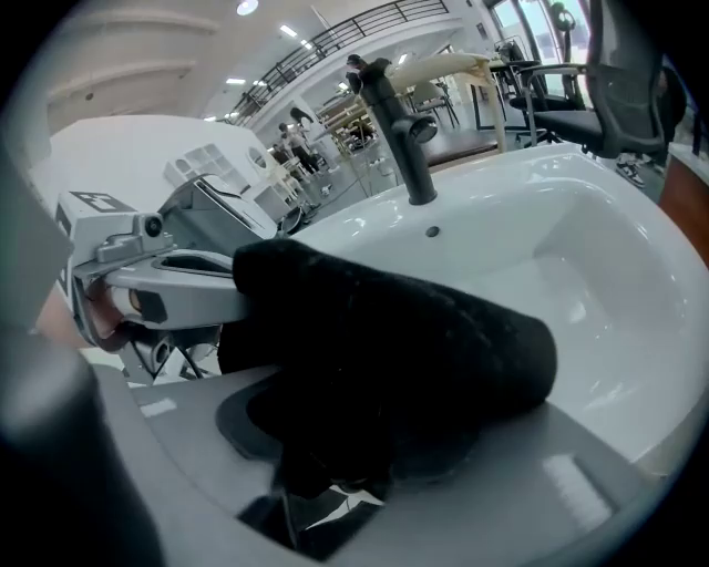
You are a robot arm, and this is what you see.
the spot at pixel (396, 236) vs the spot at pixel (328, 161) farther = the spot at pixel (328, 161)
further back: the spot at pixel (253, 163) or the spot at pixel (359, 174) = the spot at pixel (253, 163)
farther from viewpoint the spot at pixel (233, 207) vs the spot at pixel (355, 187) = the spot at pixel (355, 187)
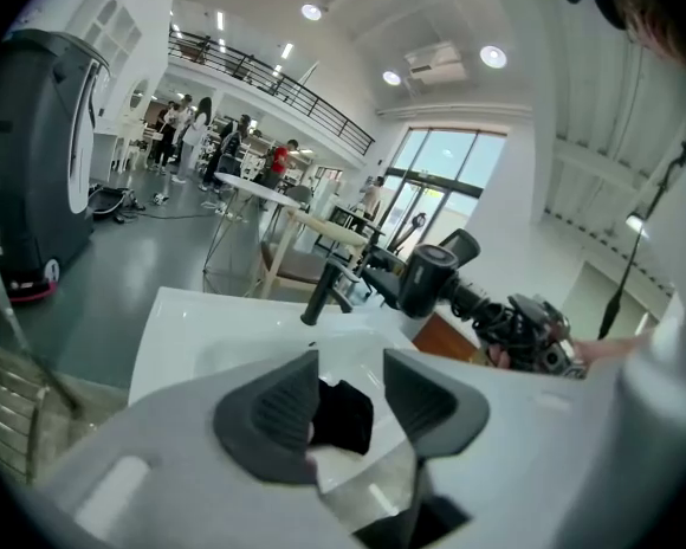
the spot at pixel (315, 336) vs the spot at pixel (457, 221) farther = the spot at pixel (457, 221)
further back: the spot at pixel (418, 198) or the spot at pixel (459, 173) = the spot at pixel (418, 198)
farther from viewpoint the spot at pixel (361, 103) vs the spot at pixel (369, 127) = the spot at pixel (369, 127)
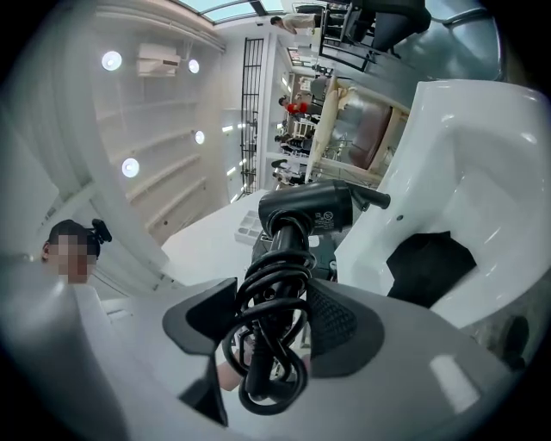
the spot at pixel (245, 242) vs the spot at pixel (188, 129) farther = the spot at pixel (188, 129)
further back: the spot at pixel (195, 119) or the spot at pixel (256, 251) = the spot at pixel (195, 119)
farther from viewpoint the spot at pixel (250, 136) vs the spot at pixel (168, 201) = the spot at pixel (250, 136)
